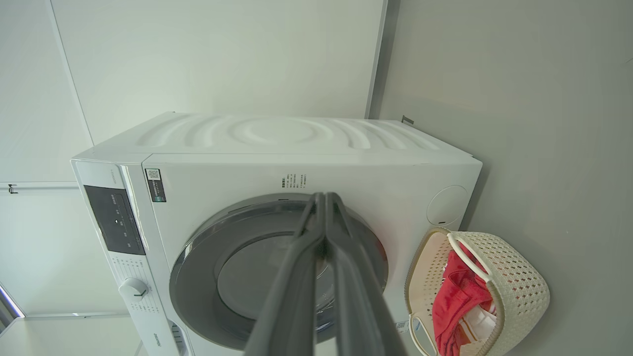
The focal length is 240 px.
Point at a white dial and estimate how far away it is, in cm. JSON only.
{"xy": [132, 289], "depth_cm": 45.0}
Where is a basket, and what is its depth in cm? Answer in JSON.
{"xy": [515, 283], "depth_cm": 35.1}
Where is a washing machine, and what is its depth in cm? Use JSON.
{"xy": [176, 192], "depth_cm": 38.6}
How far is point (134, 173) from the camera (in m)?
0.362
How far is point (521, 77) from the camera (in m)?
0.427
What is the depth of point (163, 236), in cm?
41.6
